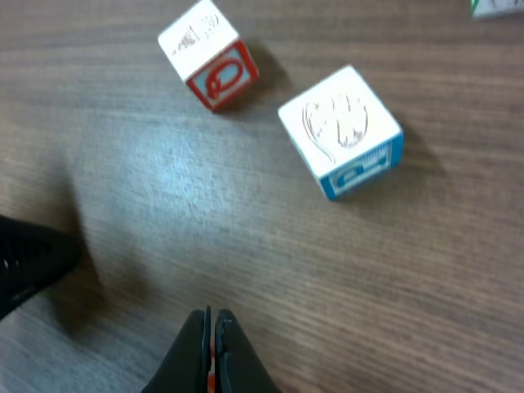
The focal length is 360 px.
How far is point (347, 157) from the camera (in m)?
0.111
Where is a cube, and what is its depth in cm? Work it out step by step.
Pixel: (201, 44)
Opposite edges: (181, 77), (237, 33)
Apparent span = sqrt((237 - 181)^2 + (77 - 33)^2) = 71 px
Actual span: about 2.8 cm
Depth = focal length * actual span / apparent span = 360 * 2.8 / 71 = 14.2 cm
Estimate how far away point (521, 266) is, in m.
0.110
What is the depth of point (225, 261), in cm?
15.1
